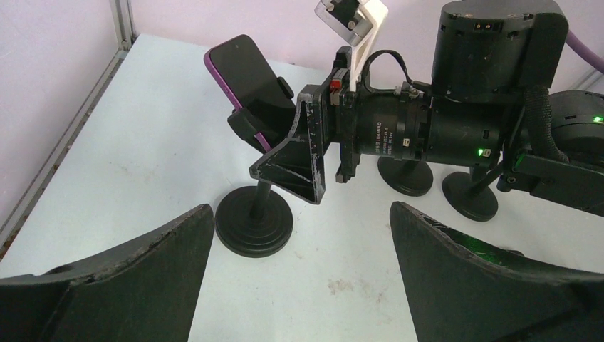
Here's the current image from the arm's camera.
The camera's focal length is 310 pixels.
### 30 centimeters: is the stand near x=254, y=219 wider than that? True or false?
False.

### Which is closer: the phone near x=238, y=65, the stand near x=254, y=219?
The phone.

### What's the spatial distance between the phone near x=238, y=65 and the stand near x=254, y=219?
Around 9.0 inches.

